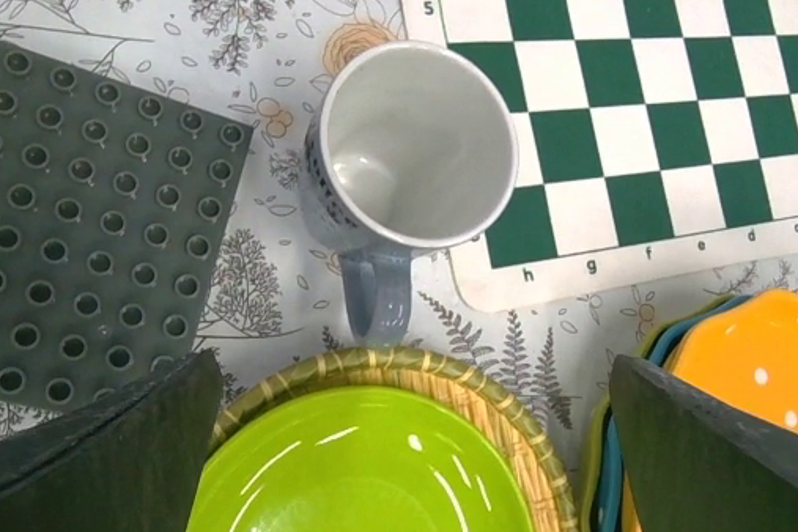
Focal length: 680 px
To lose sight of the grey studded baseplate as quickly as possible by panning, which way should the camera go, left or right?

right

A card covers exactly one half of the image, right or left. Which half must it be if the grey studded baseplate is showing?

right

